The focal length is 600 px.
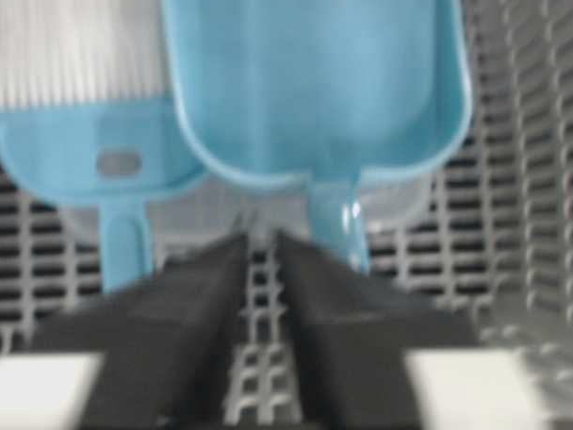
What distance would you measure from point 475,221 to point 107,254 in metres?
0.23

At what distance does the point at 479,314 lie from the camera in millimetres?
386

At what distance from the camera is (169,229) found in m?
0.32

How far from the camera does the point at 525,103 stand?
377mm

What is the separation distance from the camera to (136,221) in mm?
314

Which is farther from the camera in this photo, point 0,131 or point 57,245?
point 57,245

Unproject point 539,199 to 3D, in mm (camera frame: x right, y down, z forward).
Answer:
(152, -9, 362)

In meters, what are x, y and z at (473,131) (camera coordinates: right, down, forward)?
(0.123, -0.055, 0.396)

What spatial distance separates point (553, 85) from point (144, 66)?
0.23 m

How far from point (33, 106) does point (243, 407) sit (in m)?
0.20

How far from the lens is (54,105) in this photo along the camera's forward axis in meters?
0.32

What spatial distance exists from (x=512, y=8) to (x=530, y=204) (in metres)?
0.13

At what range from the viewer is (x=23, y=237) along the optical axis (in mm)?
381

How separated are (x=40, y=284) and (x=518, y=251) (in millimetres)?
304

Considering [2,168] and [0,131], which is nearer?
[0,131]

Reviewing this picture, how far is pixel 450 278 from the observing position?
1.269ft

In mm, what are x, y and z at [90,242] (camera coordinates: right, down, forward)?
(-106, 15, 321)

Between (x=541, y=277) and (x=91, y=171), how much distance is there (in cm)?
27.2

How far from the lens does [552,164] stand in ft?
1.15

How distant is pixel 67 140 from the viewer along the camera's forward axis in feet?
1.04
